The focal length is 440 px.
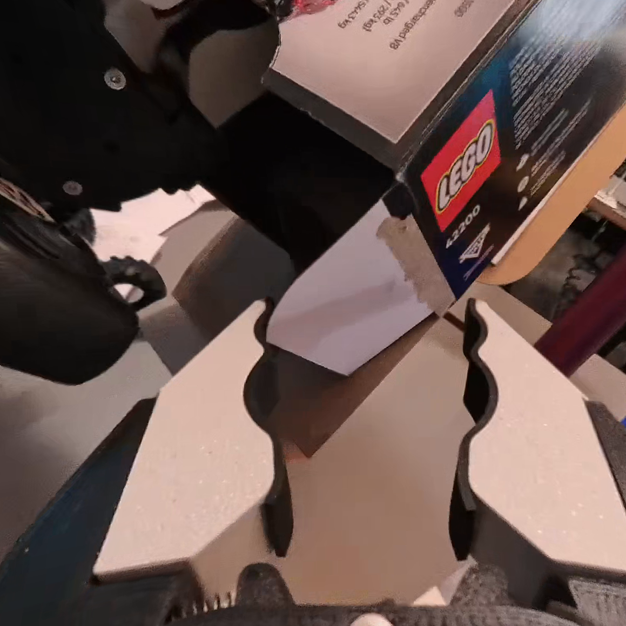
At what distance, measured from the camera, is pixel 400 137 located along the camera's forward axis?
105mm

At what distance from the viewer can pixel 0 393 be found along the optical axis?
0.293 metres

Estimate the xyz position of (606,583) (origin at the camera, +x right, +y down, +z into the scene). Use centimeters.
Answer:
(4.0, 3.7, 5.2)

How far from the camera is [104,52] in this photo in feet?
0.455

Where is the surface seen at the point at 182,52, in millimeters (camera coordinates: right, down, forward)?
(-39, -81, 149)

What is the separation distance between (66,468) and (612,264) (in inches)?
20.67

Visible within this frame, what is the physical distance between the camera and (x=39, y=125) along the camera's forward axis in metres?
0.147

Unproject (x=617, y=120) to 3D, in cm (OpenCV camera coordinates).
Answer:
(29.5, -18.4, 39.3)

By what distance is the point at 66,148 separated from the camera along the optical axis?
154mm

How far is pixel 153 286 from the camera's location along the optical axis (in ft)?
1.223

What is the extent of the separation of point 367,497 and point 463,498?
0.863ft

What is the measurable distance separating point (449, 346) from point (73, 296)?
0.440 meters

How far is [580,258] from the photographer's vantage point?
10.107 feet

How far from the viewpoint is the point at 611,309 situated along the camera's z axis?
44.2 centimetres

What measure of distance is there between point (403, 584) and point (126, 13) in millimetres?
313

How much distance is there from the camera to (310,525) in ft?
0.923
